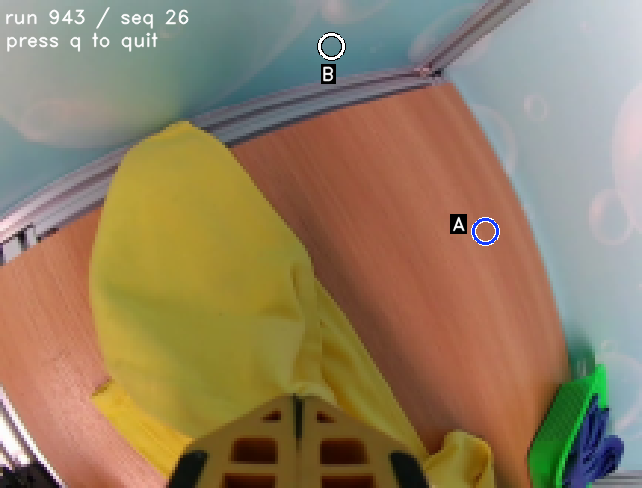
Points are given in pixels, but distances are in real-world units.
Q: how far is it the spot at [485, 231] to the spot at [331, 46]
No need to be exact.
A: approximately 0.30 m
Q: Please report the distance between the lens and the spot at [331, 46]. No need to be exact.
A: approximately 0.33 m
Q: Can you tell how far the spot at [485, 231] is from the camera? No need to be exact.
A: approximately 0.39 m
